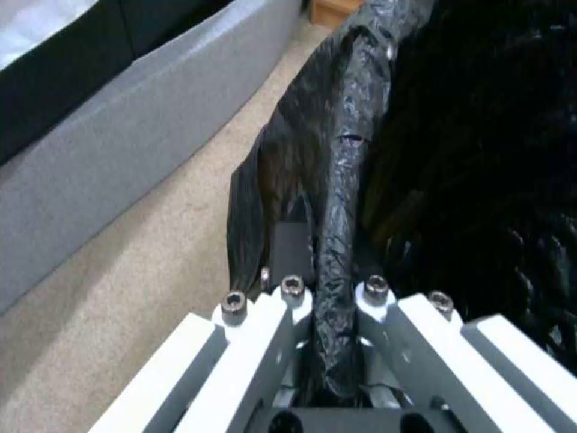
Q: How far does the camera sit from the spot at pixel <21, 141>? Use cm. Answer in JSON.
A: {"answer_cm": 37}
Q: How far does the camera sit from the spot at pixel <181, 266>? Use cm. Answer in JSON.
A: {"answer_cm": 52}
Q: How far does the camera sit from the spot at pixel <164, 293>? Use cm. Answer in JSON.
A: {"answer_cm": 50}
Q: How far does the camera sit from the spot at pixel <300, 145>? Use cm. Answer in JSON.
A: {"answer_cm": 14}
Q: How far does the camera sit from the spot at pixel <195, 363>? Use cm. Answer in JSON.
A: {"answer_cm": 7}
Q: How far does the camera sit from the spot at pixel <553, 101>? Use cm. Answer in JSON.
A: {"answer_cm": 17}
